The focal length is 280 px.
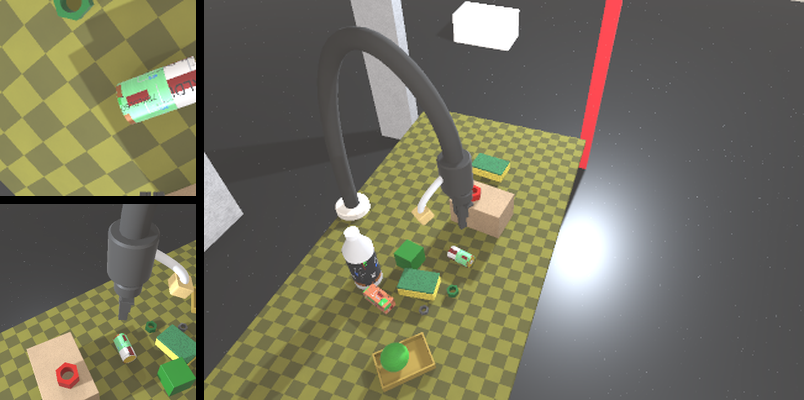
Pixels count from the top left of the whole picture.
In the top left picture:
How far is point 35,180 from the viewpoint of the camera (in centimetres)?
28.9

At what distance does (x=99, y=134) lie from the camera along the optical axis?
0.251 m

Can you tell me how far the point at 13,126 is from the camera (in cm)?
26.8

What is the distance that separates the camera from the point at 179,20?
200mm

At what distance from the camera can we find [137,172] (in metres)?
0.258

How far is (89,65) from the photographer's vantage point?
228mm
